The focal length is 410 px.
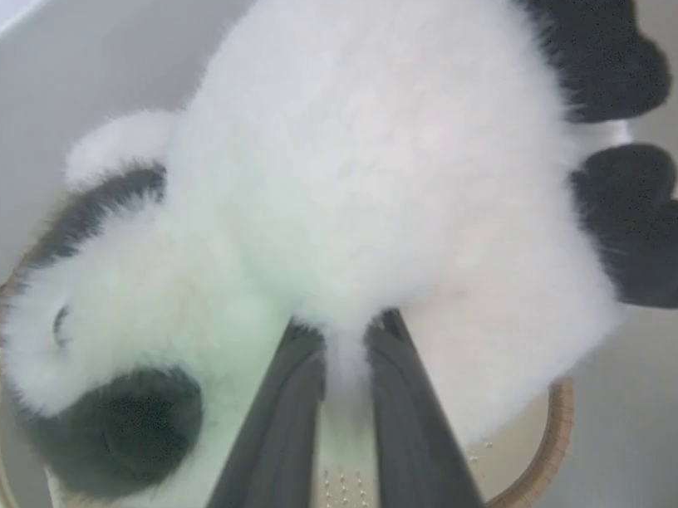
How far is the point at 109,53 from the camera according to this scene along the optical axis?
20.6 cm

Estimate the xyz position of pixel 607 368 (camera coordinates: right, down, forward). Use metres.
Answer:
(0.249, 0.107, 0.362)

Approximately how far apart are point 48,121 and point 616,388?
48.2cm

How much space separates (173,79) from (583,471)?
446mm

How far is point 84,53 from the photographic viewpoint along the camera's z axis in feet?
0.653

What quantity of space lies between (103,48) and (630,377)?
472 mm

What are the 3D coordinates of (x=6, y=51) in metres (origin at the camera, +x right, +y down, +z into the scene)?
(-0.149, -0.091, 0.179)

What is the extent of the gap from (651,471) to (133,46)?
0.509 metres

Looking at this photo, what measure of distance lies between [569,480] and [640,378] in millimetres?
115

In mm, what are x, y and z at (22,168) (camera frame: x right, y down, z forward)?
(-197, -53, 253)

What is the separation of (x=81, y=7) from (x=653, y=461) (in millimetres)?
522

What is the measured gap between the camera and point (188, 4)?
0.202 m

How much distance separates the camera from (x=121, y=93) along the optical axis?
23.5cm

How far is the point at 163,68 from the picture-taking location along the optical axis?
0.762 feet

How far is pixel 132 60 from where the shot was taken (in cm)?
21.6

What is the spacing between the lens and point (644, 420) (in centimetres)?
35.1

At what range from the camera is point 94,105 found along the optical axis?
0.234 metres

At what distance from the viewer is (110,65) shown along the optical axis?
0.213 m
